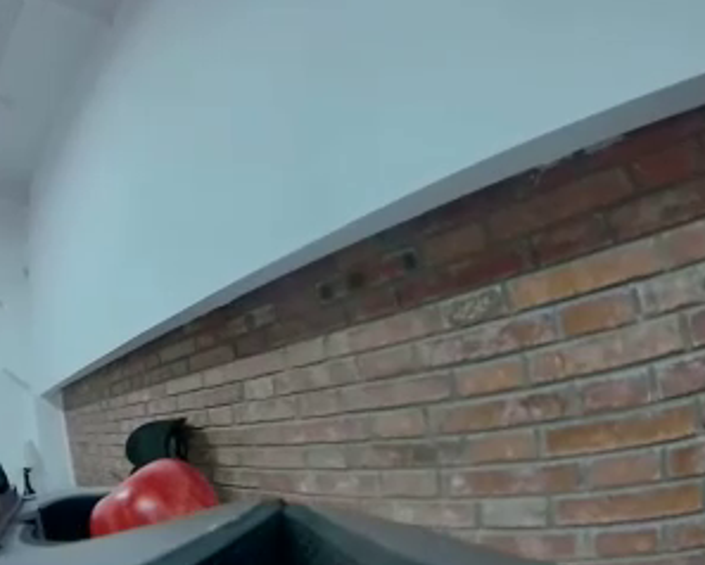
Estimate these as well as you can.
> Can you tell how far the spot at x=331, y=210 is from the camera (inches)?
~22.6 inches
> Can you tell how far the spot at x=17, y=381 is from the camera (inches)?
~65.1 inches
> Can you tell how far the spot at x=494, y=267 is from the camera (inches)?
~22.4 inches
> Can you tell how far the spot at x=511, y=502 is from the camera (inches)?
~19.7 inches
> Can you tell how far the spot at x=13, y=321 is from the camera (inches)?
~68.8 inches
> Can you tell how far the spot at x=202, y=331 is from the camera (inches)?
~37.7 inches
